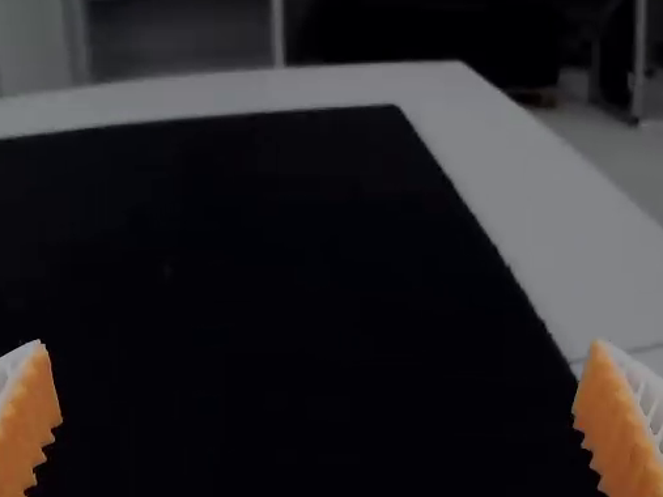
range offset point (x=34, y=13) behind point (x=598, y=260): 259 centimetres
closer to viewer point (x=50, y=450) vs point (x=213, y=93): point (x=50, y=450)
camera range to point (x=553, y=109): 331 centimetres
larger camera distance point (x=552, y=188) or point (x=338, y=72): point (x=338, y=72)
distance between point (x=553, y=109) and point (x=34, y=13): 260 centimetres
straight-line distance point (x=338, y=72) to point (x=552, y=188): 49 centimetres
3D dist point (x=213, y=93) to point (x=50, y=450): 71 centimetres
